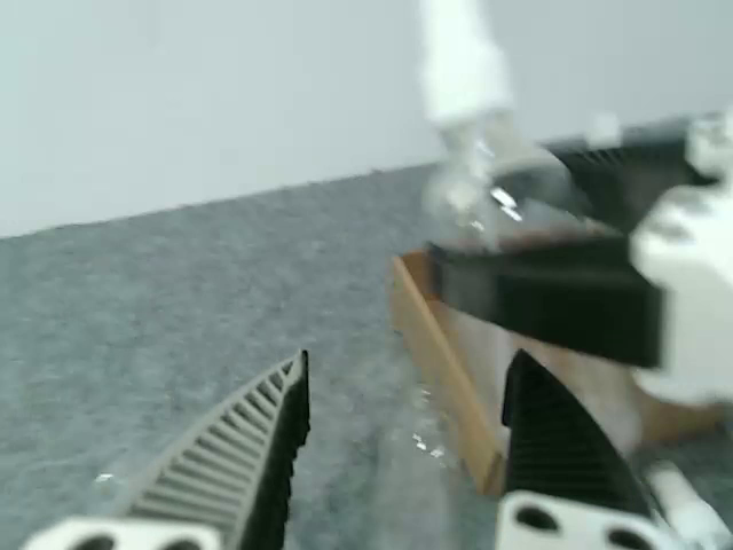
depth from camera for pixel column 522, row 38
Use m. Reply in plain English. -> The distance from the camera to pixel column 522, row 38 is 0.524 m.
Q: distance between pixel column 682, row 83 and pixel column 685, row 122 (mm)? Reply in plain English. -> Pixel column 682, row 83 and pixel column 685, row 122 sit about 63 mm from each other.
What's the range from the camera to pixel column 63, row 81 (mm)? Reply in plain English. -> Pixel column 63, row 81 sits 427 mm from the camera.
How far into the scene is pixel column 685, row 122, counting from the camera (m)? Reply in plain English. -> The range from the camera to pixel column 685, row 122 is 0.660 m.
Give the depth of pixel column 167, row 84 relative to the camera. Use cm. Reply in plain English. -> The distance between the lens and pixel column 167, row 84 is 45.1 cm.
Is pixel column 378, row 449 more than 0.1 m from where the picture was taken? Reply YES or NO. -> YES
